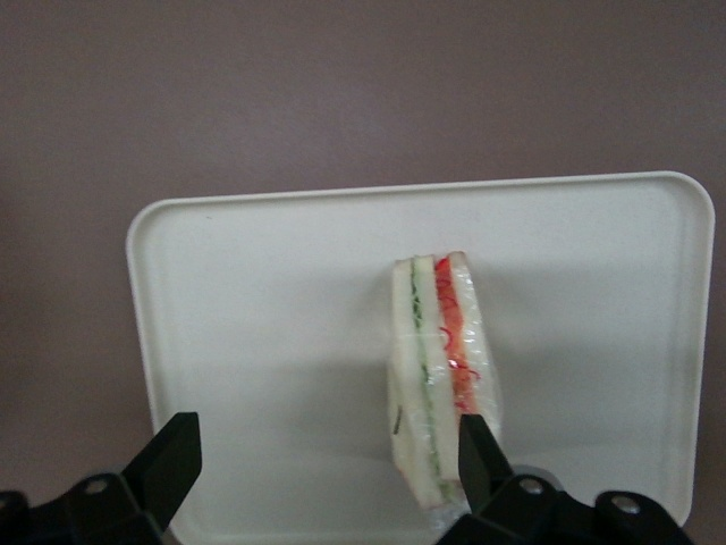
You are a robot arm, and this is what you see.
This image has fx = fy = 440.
### Of the tray near <251, 329> and the sandwich near <438, 376>, which do my fingertips lie closer to? Answer in JSON.
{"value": "sandwich"}

